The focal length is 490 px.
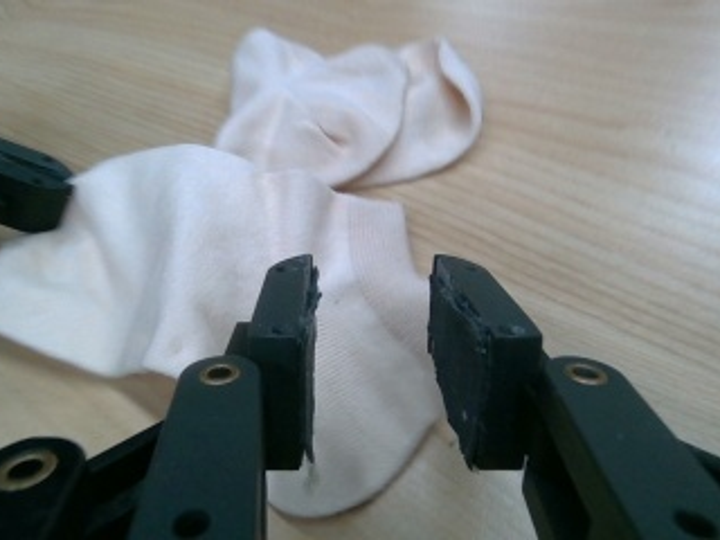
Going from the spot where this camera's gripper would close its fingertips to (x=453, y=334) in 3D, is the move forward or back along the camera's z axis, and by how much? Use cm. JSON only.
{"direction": "back", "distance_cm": 2.6}

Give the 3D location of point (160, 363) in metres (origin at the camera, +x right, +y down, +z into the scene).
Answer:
(-0.044, 0.021, 0.105)

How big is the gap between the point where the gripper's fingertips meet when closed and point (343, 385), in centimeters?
2.9

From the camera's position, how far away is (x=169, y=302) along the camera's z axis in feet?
0.369

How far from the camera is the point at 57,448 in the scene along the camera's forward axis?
0.054 metres

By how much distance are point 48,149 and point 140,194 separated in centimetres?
9.9

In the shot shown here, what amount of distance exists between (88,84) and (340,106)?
0.520 ft

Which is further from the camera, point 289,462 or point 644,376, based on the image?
point 644,376

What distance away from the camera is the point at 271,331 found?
71 mm

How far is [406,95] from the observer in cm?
18.5

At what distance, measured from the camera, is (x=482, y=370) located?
74mm

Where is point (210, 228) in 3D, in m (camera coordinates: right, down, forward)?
(-0.043, -0.012, 0.137)

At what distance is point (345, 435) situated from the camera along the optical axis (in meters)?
0.122

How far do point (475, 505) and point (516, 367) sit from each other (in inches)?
2.21

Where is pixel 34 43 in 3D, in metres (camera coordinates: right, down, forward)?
(-0.201, -0.140, 0.290)

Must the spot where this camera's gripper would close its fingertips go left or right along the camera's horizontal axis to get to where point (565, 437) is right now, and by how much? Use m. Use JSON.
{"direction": "right", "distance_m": 0.023}

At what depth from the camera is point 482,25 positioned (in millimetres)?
236

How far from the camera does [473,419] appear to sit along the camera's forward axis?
78 millimetres

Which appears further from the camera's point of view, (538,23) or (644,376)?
(538,23)

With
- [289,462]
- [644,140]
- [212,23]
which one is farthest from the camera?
[212,23]

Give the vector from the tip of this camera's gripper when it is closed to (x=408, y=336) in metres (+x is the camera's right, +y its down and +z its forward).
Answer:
(0.010, 0.012, 0.022)

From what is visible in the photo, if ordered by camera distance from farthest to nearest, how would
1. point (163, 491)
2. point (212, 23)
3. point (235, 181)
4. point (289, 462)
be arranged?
point (212, 23) > point (235, 181) > point (289, 462) > point (163, 491)

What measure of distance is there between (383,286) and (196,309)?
5.4 centimetres

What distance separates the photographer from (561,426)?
0.211ft

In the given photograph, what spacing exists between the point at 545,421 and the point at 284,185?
107 mm

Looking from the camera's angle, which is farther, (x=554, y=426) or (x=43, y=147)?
(x=43, y=147)

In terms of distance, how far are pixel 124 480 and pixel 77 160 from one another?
19.6 centimetres
